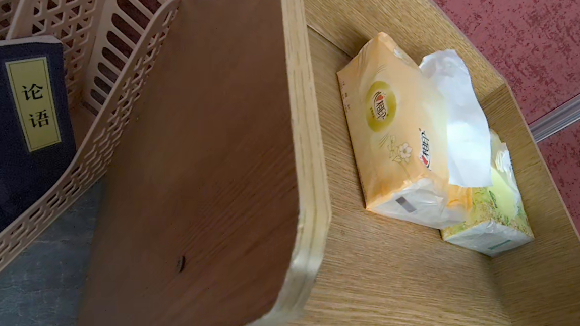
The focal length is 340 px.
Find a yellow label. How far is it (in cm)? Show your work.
Position in the image: (30, 80)
Edges: (25, 59), (45, 147)
Size in the image = √((45 - 25)² + (147 - 59)²) = 90 px
Physical size ≈ 8.5 cm
Distance = focal length · physical size / size in the image = 340 · 8.5 / 90 = 32.1 cm
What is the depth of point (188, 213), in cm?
15.2
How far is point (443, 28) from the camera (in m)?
0.315
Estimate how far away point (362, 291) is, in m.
0.206
